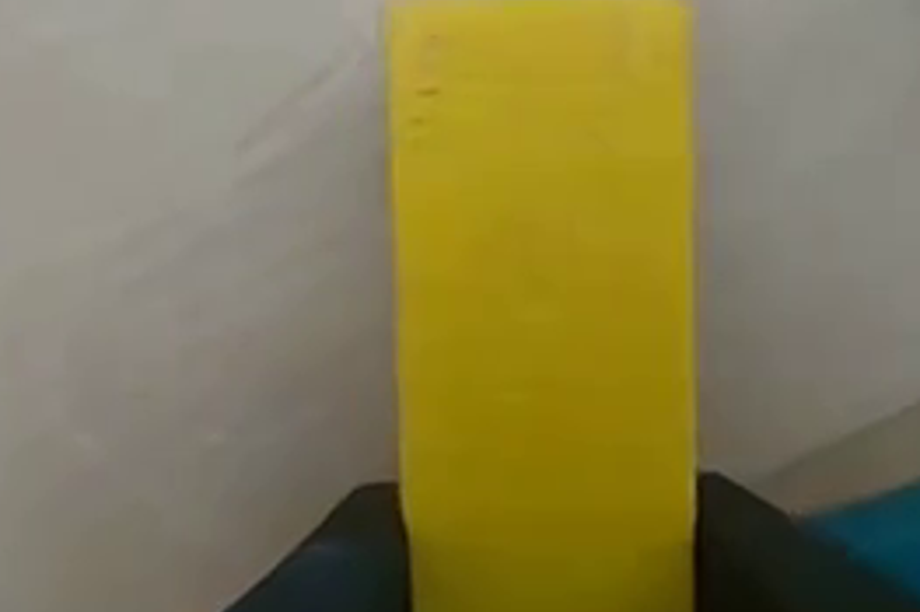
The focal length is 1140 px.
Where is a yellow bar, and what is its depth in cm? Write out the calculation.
Pixel: (543, 138)
Edge pixels: (403, 441), (693, 435)
Apparent span = √((693 − 403)² + (441 − 435)²) = 290 px
Real span ≈ 2.3 cm
Distance from the camera = focal length × real span / apparent span = 1140 × 2.3 / 290 = 9.0 cm
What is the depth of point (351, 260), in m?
0.10
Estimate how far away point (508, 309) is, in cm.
9.1
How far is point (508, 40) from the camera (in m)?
0.09
